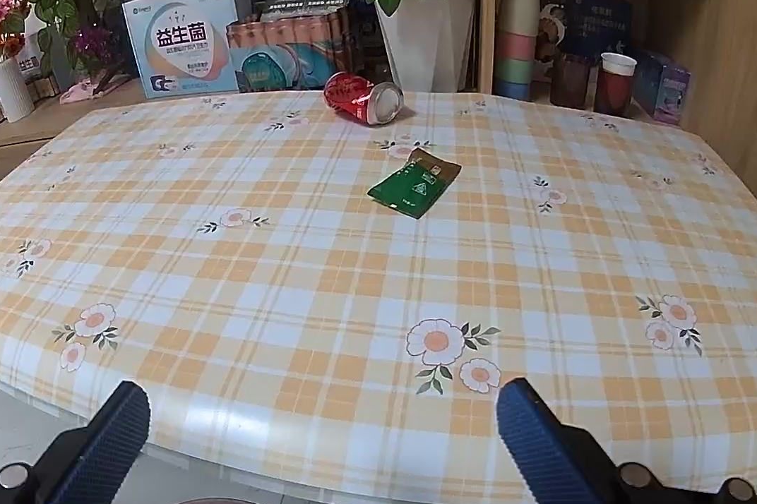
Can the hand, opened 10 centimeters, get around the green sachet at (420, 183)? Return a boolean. True
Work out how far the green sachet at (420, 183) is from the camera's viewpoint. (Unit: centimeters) 40.9 centimeters.
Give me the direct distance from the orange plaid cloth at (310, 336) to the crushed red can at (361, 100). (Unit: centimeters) 33.7 centimeters.
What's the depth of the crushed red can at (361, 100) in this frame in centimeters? 51.3 centimeters.
